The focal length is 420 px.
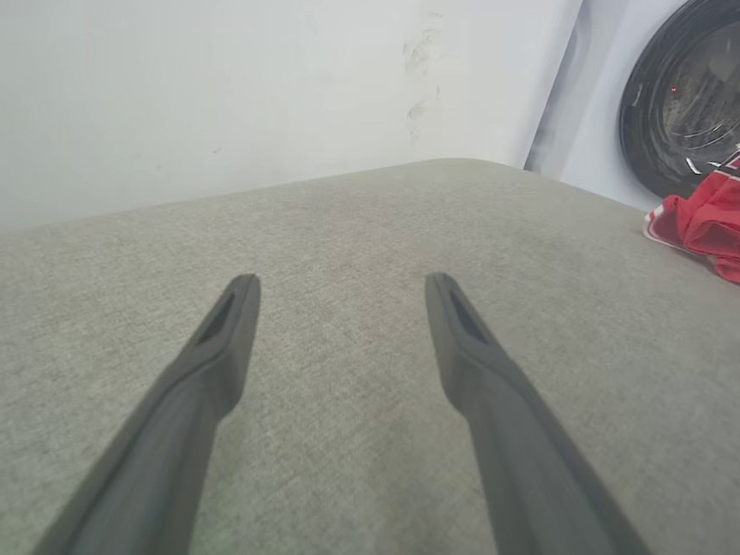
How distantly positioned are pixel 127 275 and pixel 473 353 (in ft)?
0.602

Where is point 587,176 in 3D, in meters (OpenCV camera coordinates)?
(0.474, -0.222, 0.911)

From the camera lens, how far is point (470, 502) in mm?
129

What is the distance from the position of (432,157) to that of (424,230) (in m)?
0.537

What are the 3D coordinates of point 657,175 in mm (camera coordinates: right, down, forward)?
(570, -204, 827)

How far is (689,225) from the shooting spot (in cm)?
33.2

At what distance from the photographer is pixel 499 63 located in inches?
31.21

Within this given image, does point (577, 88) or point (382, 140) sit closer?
point (382, 140)

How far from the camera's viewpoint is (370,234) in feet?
0.917

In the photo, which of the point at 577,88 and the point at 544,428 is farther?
the point at 577,88

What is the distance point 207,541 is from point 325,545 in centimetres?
3.0

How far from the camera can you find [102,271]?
0.201 meters

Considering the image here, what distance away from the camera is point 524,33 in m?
0.788

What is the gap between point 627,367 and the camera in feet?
0.658

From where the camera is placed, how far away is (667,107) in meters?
0.794

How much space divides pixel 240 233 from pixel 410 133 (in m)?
0.531

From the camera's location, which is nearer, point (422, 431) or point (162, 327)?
point (422, 431)

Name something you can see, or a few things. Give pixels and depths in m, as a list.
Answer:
- white washing machine (599,116): 0.859 m
